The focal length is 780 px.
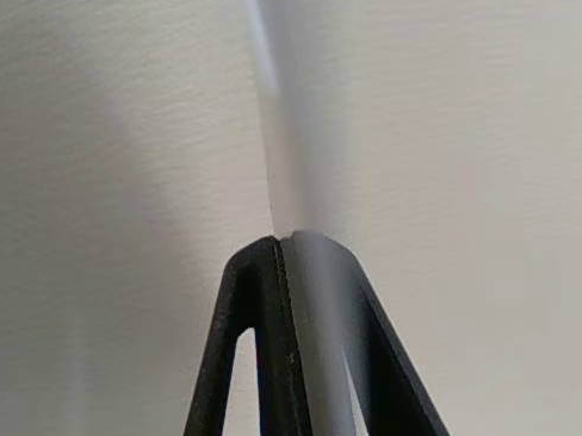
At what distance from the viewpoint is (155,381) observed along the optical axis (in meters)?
0.197

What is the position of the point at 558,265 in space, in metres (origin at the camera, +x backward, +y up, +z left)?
(-0.326, -0.020, -0.107)

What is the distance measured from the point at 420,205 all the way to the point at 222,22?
0.101 metres

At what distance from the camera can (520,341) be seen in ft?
1.035

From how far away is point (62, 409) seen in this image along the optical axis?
0.592 feet

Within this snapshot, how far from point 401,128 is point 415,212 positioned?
30 mm

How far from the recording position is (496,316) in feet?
0.984

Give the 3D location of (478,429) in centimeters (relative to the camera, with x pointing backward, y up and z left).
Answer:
(-30.8, -8.4, -7.3)

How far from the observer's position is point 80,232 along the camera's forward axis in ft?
0.569

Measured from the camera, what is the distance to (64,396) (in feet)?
0.592

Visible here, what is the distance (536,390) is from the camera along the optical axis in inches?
13.15

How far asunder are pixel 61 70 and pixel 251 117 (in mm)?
52

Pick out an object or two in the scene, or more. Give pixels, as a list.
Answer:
- sign (332, 431)

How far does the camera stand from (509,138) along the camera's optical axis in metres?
0.278
